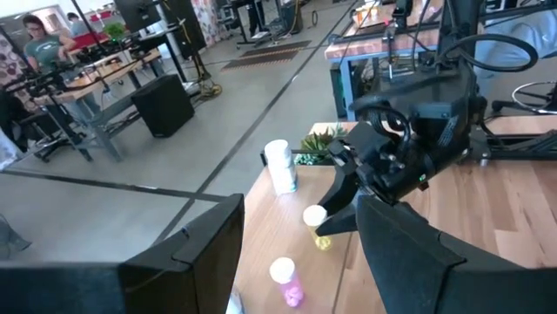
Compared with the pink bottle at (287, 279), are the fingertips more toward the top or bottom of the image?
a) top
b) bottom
a
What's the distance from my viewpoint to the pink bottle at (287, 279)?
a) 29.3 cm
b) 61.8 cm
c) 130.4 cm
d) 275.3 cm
a
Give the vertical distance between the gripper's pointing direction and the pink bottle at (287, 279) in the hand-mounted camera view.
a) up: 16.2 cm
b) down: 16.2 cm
b
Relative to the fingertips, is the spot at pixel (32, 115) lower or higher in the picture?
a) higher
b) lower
a
